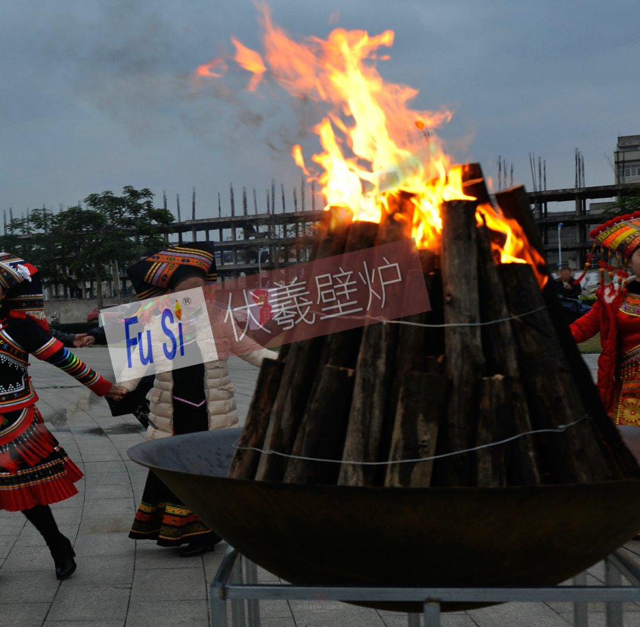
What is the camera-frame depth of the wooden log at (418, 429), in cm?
194.9
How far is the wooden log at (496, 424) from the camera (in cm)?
195.6
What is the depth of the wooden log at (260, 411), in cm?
233.6
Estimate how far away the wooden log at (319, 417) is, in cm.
211.5
